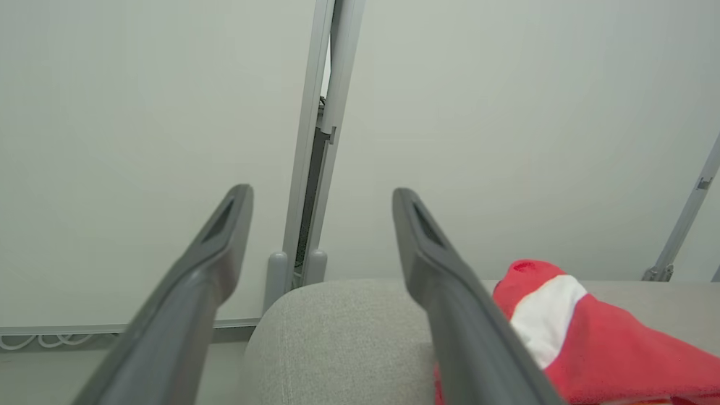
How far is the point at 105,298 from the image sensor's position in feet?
2.058

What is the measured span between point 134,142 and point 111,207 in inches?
4.91

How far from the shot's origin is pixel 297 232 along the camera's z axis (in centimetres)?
71.7

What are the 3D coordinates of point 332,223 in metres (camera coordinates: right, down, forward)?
(-0.059, 0.042, 0.740)

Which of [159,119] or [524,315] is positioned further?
[159,119]

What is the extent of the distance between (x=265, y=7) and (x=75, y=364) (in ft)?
2.484

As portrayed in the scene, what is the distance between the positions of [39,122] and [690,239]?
172.4 centimetres

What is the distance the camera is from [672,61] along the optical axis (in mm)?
866

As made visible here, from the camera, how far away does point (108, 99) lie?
499mm

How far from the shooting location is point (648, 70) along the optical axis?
2.797ft

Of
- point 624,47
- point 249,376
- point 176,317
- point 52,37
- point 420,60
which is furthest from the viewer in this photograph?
point 624,47

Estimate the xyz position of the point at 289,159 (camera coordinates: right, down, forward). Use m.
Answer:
(-0.131, -0.080, 0.643)

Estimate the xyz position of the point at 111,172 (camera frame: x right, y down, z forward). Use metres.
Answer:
(-0.412, -0.049, 0.543)

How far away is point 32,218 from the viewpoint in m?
0.527

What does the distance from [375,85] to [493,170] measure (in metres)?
0.353

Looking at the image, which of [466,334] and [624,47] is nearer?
[466,334]

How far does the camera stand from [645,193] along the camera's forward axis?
1.043 m

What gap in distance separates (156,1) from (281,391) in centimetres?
54.0

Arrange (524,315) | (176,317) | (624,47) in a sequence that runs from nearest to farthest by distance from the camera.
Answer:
(176,317) → (524,315) → (624,47)

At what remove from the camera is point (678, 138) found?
3.257 feet

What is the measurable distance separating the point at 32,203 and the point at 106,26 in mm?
314

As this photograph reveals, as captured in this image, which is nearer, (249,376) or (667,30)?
(249,376)

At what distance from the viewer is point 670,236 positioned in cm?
118.1
